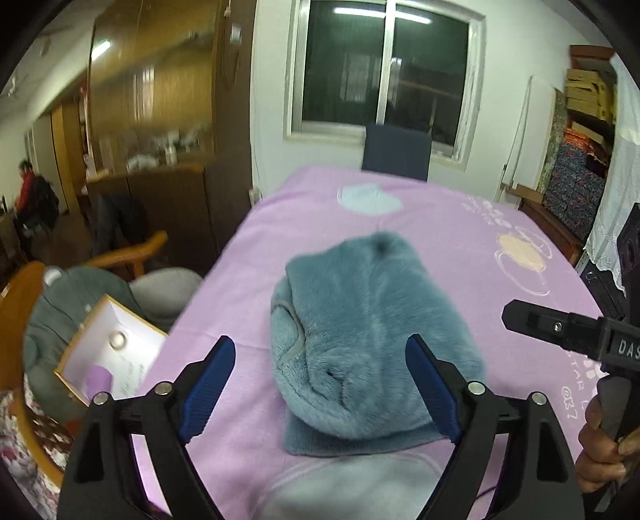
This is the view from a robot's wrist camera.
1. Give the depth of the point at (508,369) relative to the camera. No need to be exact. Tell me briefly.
Depth: 9 inches.
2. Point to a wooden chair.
(132,252)
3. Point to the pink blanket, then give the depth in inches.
(460,248), 18 inches
